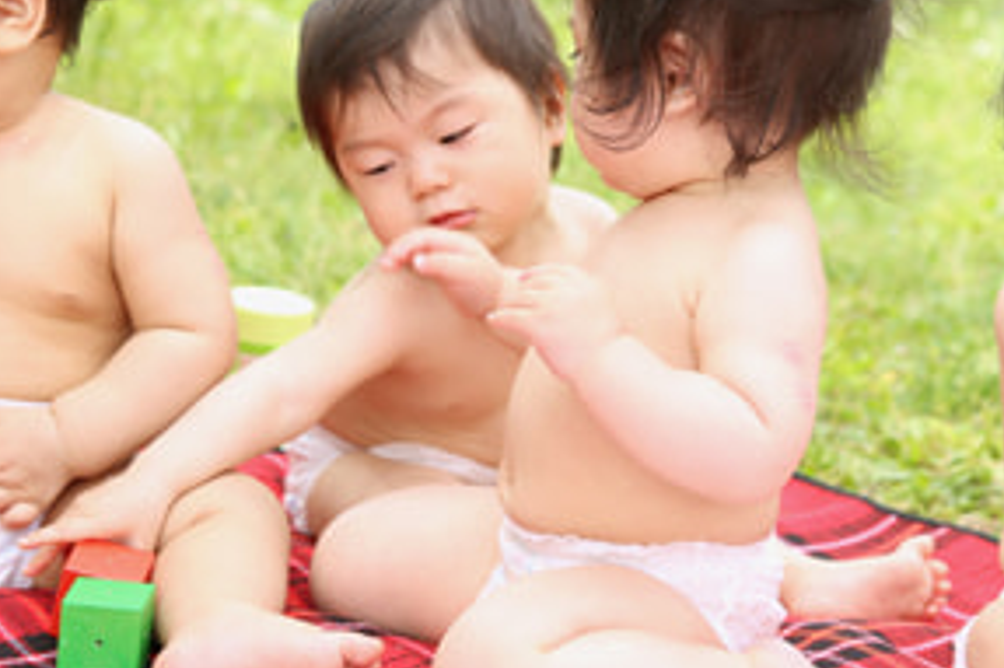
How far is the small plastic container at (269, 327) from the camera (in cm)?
306.2
